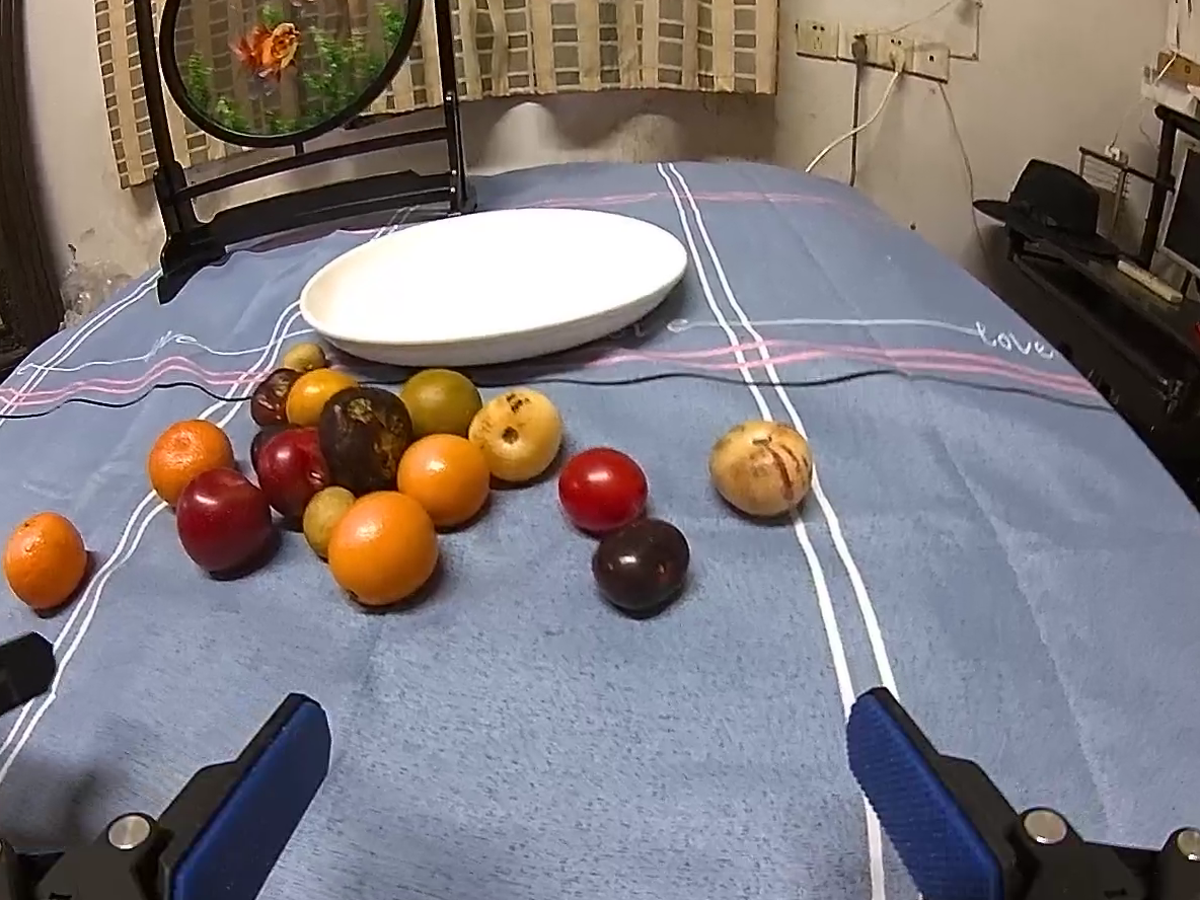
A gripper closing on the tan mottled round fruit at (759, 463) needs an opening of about 39 millimetres.
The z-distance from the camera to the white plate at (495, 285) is 415 millimetres.
